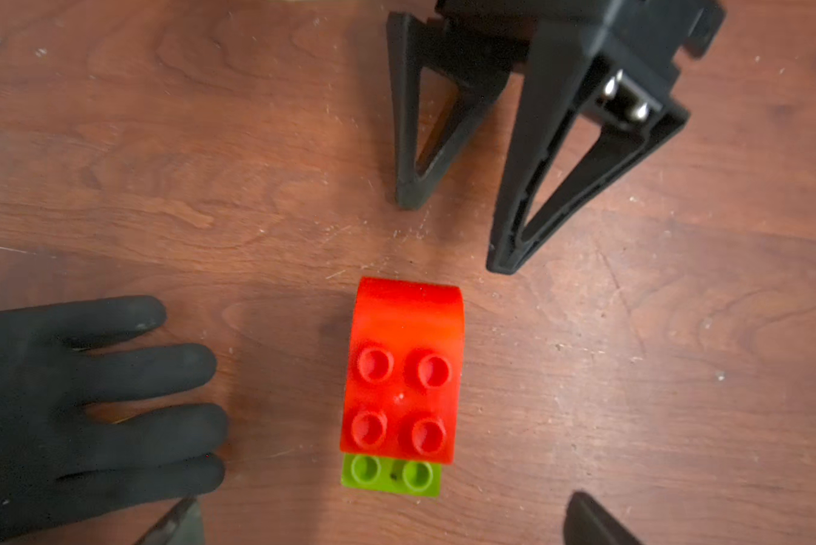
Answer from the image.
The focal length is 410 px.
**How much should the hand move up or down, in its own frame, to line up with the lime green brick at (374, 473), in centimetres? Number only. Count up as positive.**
-2.5

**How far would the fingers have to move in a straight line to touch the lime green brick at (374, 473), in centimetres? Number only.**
3.7

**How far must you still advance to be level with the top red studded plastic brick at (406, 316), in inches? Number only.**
1.7

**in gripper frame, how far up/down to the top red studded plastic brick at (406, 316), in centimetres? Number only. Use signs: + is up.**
2.1

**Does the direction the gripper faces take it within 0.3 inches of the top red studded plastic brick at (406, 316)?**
no

